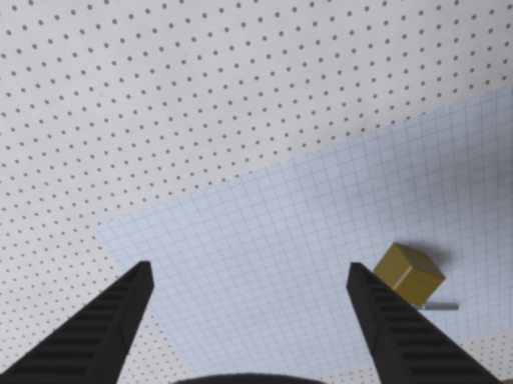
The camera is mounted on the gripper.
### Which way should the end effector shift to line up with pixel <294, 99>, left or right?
right

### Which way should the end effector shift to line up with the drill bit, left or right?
right

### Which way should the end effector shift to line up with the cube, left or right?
right

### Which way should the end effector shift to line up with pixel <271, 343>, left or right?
right

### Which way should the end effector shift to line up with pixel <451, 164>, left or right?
right

